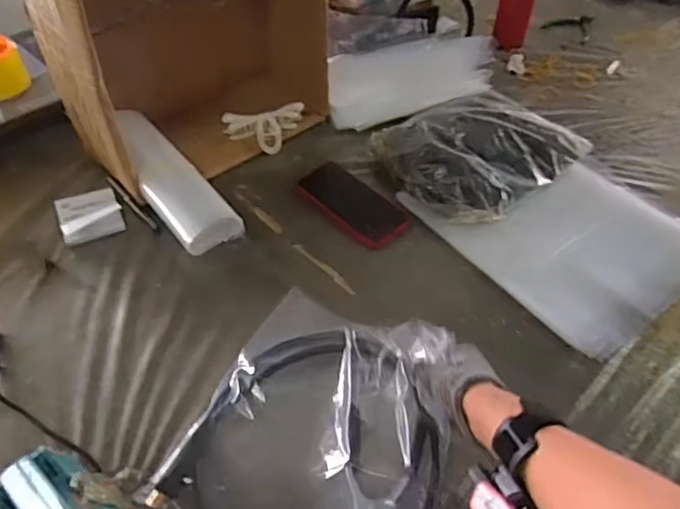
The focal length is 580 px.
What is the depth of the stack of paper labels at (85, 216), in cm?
78.5
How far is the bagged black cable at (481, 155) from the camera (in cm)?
86.1
